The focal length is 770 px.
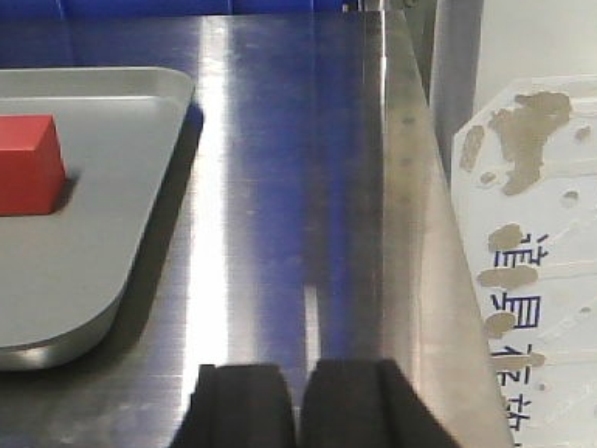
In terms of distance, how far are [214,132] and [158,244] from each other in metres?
0.107

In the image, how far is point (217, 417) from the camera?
0.319 ft

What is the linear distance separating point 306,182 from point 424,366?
0.136 m

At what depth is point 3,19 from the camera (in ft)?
2.029

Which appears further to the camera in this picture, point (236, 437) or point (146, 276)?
point (146, 276)

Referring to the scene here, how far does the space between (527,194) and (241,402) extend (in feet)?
2.817

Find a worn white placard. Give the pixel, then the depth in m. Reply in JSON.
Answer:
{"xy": [590, 278], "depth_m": 0.985}

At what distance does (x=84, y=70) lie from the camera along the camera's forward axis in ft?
1.529

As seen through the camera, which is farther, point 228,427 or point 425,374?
point 425,374

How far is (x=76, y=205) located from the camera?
374 mm

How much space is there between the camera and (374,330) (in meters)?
0.296

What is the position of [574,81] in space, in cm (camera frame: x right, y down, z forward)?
(29.7, -15.4, 82.9)

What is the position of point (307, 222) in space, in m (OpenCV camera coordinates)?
(0.004, -0.001, 0.358)

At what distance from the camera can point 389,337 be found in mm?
294

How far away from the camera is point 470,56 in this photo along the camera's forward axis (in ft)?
2.683

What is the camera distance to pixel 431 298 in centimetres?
31.0

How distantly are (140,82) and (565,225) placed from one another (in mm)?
635
